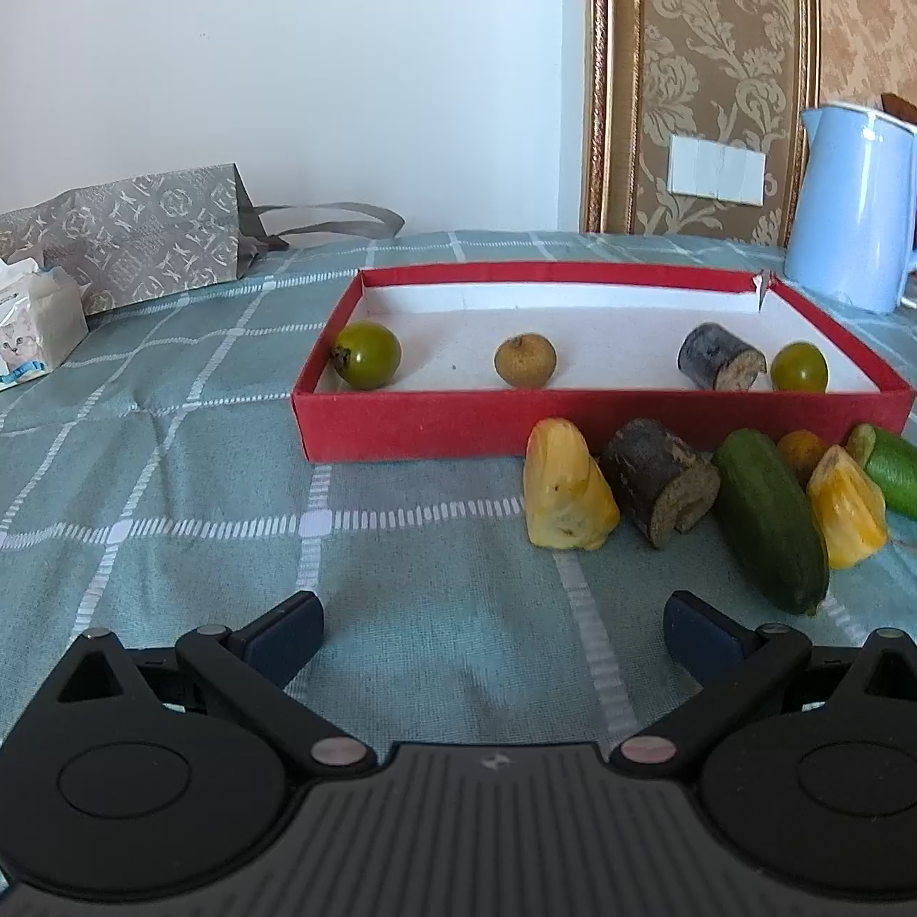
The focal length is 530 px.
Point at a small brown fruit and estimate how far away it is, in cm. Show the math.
Pixel: (525, 357)
Edge pixels: (494, 360), (556, 360)
Apparent size = 556 - 494 = 62 px
Physical size ≈ 3.0 cm
Distance = focal length × physical size / apparent size = 530 × 3.0 / 62 = 25.6 cm
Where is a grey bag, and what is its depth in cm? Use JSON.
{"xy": [149, 237], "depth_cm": 38.6}
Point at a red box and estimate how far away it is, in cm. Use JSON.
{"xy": [439, 409], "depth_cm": 20.3}
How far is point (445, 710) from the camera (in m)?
0.13
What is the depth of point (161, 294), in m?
0.40
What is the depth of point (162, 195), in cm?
37.0
